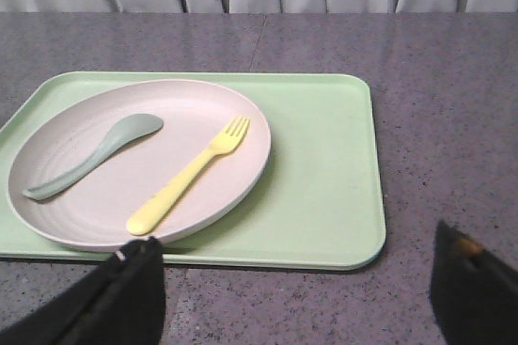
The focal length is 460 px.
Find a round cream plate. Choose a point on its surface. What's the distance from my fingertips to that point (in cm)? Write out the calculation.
Where the fingertips would meet: pixel (297, 269), depth ~ 11.7 cm
Round cream plate: pixel (85, 218), depth ~ 39.0 cm
Ahead = object depth - fingertip depth = 39.0 - 11.7 = 27.3 cm
Right of the fingertips ~ -17.1 cm
Down from the fingertips ~ 3.2 cm
Distance = sqrt(ahead**2 + right**2 + down**2) = sqrt(27.3**2 + (-17.1)**2 + 3.2**2) = 32.4 cm
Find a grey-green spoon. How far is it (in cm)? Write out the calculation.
Pixel: (133, 127)
Opposite edges: (27, 196), (153, 115)
Size in pixels = sqrt((153 - 27)**2 + (196 - 115)**2) = 150 px
Real size ~ 13.8 cm
Depth = focal length * real size / size in pixels = 460 * 13.8 / 150 = 42.3 cm
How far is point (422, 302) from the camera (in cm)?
32.1
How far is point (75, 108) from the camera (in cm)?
46.9
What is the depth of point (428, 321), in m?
0.31
